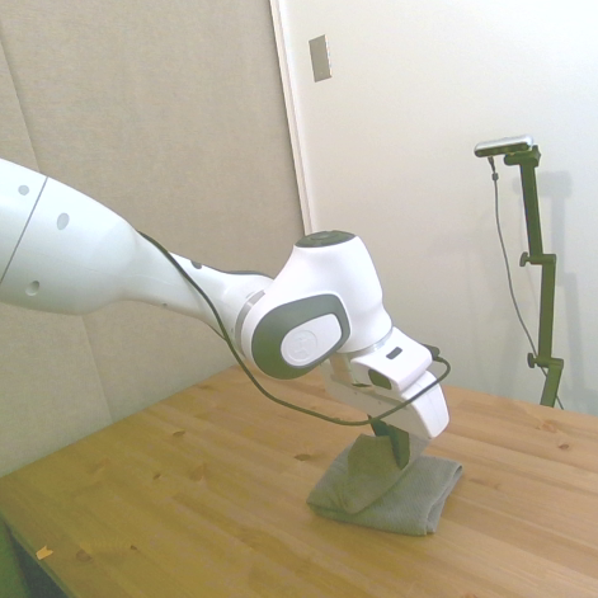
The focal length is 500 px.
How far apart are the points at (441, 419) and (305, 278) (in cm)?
22.7
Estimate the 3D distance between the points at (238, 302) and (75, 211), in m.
0.21
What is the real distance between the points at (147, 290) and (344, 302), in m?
0.21
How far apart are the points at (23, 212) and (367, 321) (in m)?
0.34
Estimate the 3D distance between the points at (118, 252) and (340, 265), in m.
0.22
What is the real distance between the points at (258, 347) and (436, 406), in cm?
21.5
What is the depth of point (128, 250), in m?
0.44
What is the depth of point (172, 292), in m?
0.56
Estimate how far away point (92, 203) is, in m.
0.42
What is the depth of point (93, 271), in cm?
40.6
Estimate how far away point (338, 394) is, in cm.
69.8
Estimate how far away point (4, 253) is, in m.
0.37
